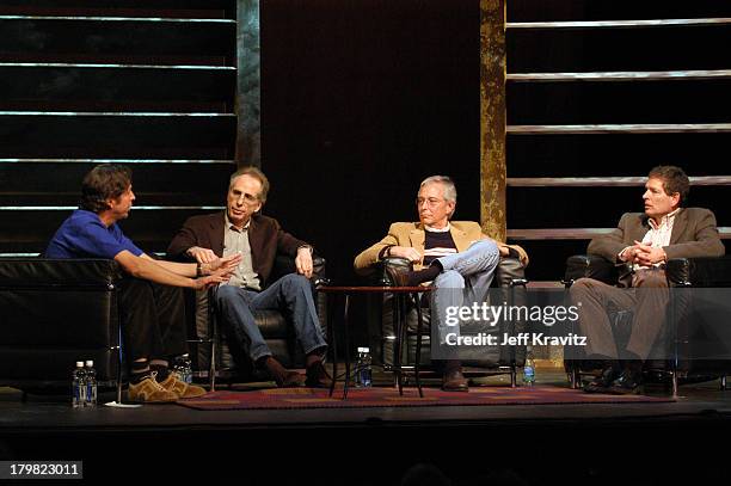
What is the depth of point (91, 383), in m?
9.345
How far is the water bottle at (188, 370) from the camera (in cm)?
1077.5
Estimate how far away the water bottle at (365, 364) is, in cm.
1112.9
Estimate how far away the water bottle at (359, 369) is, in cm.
1115.0
